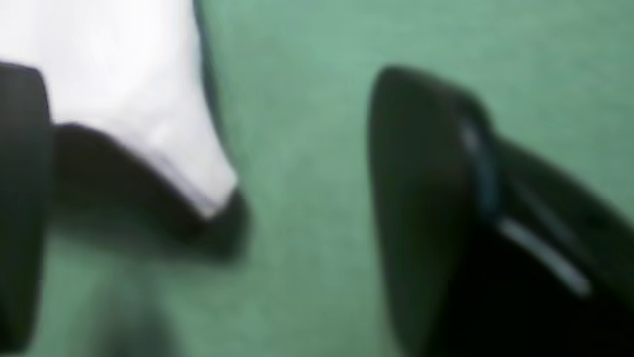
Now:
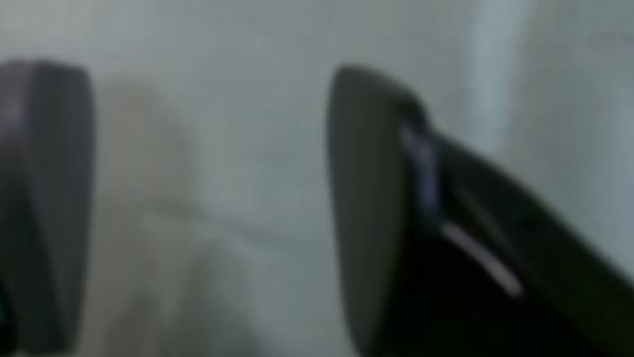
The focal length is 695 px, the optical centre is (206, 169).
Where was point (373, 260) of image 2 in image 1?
on the gripper
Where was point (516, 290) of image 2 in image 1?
on the gripper
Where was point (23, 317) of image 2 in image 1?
on the gripper
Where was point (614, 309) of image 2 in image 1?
on the gripper
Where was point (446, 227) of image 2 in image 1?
on the gripper
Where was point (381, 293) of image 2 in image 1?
on the gripper
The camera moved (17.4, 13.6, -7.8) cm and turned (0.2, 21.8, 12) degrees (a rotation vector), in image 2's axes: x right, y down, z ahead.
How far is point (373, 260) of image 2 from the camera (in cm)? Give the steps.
Match in image 1: it moves with the camera, so can't triangulate
Estimated depth: about 9.3 cm
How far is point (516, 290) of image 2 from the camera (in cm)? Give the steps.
Match in image 1: it moves with the camera, so can't triangulate
Estimated depth: about 7.0 cm
